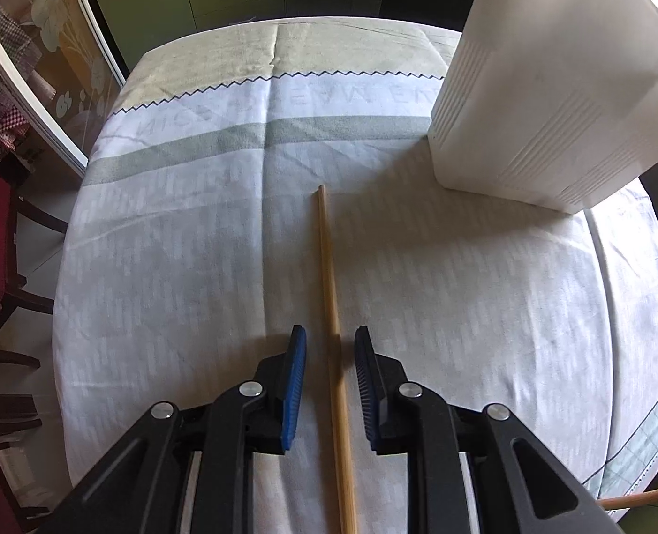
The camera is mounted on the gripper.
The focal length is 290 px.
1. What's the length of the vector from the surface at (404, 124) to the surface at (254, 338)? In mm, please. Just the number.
160
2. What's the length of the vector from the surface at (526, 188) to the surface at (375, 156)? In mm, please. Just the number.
96
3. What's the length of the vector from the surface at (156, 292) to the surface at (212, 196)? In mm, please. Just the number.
61
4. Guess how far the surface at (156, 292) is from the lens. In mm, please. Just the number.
133
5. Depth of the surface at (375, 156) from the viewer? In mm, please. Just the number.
162
